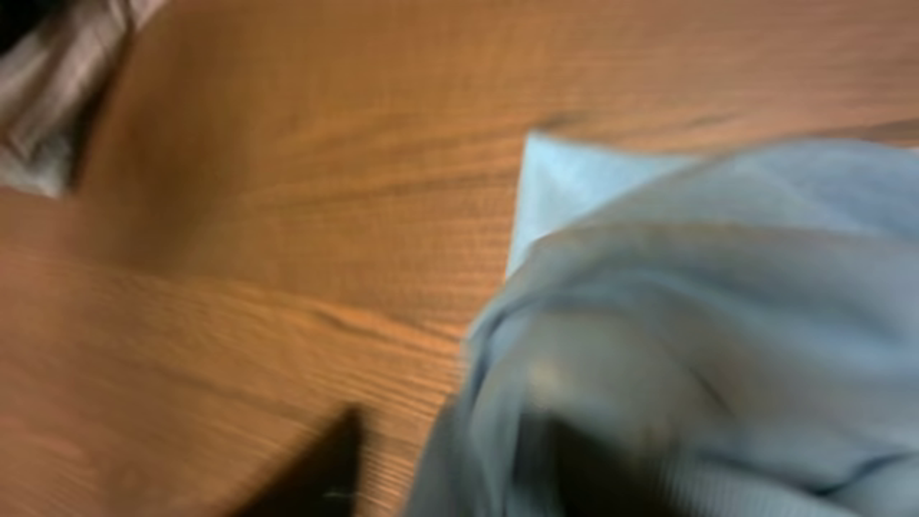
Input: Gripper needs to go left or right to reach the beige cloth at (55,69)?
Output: Left
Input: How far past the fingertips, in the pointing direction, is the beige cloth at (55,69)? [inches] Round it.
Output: Roughly 12 in
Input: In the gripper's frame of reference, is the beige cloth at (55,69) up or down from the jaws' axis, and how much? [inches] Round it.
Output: 2 in up
